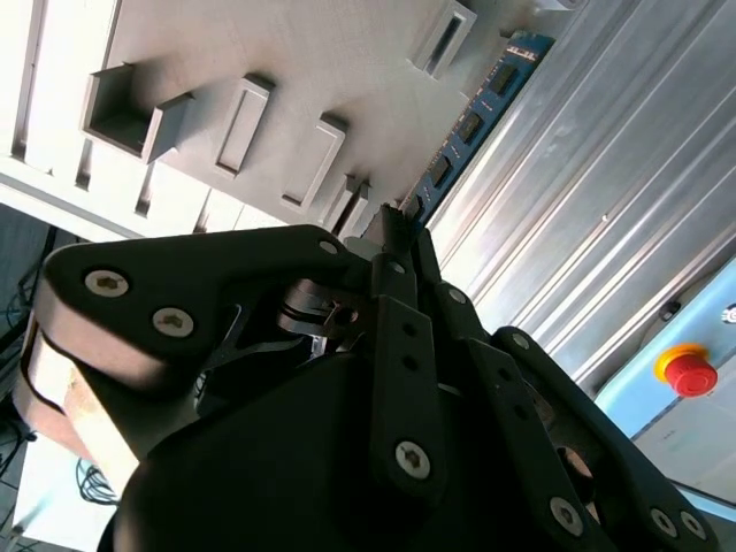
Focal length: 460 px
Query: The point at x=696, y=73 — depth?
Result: 0.257 m
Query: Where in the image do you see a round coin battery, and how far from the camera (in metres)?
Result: Not in this picture
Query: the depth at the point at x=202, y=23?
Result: 0.242 m
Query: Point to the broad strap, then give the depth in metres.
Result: No broad strap in this image
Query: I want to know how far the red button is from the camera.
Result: 0.303 m
